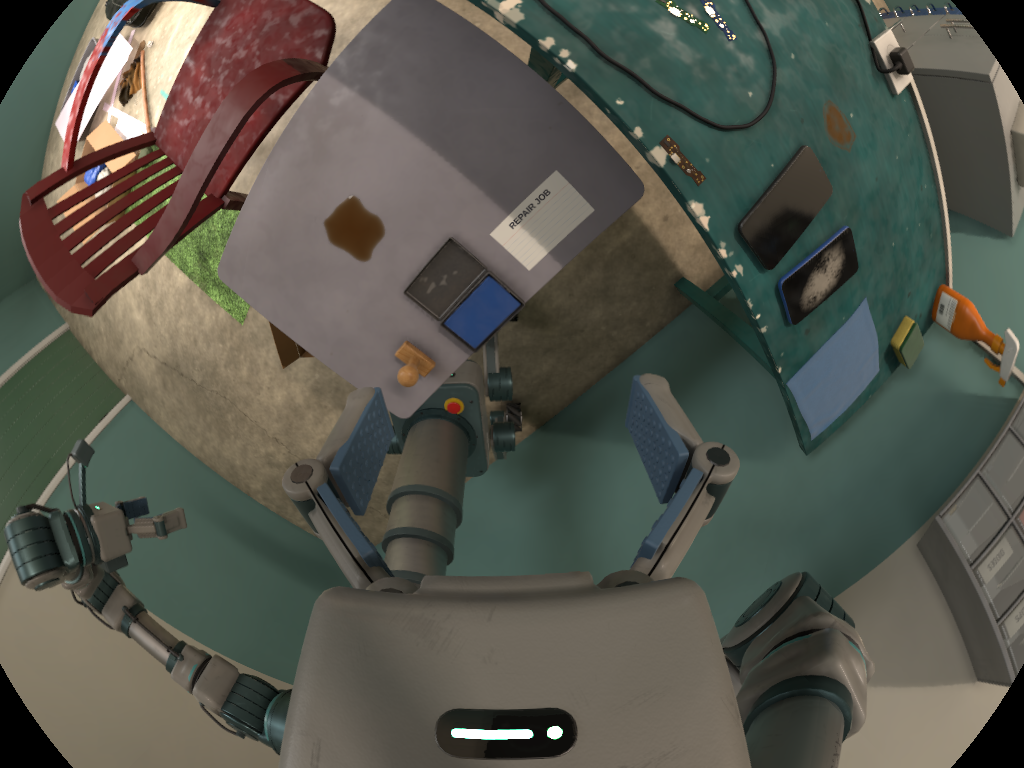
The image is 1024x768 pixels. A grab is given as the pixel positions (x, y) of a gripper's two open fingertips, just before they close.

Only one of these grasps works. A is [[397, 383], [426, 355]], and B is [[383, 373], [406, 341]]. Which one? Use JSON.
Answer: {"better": "A", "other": "misses"}

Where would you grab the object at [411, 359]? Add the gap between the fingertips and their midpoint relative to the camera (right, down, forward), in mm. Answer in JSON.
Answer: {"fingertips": [[393, 358], [427, 380]], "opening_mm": 62, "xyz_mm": [-152, -22, 511]}

